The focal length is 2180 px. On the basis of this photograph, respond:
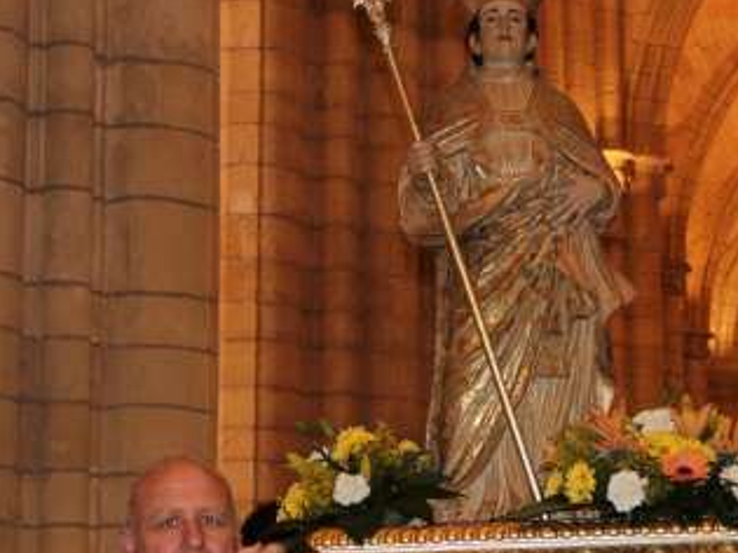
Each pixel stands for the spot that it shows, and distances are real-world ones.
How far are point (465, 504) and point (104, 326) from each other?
2717 millimetres

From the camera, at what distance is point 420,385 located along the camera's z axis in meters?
14.4

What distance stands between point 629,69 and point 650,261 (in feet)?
6.60

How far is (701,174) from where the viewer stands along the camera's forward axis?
33.2 m

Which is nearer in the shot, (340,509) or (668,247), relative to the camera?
(340,509)

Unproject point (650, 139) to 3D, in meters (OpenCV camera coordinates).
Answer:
(2.93, -1.43, 22.68)

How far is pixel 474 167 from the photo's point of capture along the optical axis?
708 centimetres

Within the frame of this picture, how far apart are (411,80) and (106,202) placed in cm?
553

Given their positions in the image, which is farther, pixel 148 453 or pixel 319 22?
pixel 319 22

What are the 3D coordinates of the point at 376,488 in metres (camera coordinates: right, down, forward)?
(0.02, 0.56, 5.71)

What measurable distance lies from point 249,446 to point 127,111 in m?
4.29

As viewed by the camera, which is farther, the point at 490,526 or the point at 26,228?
the point at 26,228

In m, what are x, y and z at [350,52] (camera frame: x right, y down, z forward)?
(-0.12, -1.46, 14.25)

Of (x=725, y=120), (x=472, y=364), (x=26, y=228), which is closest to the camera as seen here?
(x=472, y=364)

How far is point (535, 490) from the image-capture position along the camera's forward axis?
6.48 meters

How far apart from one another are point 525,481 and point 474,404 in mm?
323

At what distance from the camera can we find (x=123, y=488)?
8.98 m

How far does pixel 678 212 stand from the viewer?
92.3 feet

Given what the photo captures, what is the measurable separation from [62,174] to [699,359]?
2399 centimetres

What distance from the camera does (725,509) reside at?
5.36m

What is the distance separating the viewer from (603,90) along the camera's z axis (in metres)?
21.9

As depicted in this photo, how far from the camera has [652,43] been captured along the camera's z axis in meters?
22.7

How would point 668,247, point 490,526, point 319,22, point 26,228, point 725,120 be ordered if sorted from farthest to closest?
point 725,120 → point 668,247 → point 319,22 → point 26,228 → point 490,526
